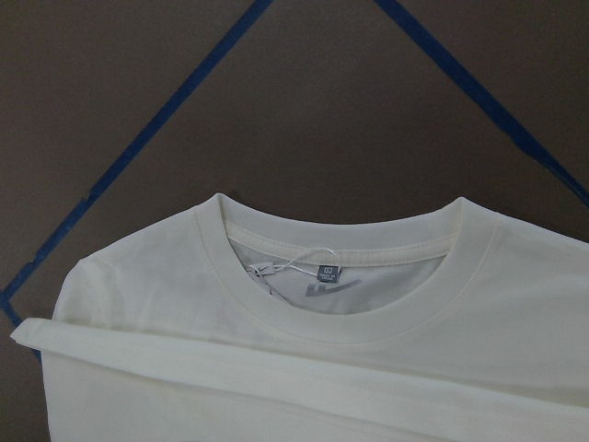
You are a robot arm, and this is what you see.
Question: Please give distance of point <492, 364> from point <323, 289>. Use cm. Answer in JSON.
Answer: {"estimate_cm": 11.5}

Question: Who's closer to the camera, point <492, 364> or point <231, 358>? Answer in JSON.
Answer: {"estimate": "point <492, 364>"}

Question: Tell me the distance between point <207, 349> and point <111, 305>. Use cm. Answer in JSON.
Answer: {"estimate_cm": 8.9}

Question: Find the distance between point <334, 120> and point <375, 356>. Use cm. Answer in JSON.
Answer: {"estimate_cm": 16.1}

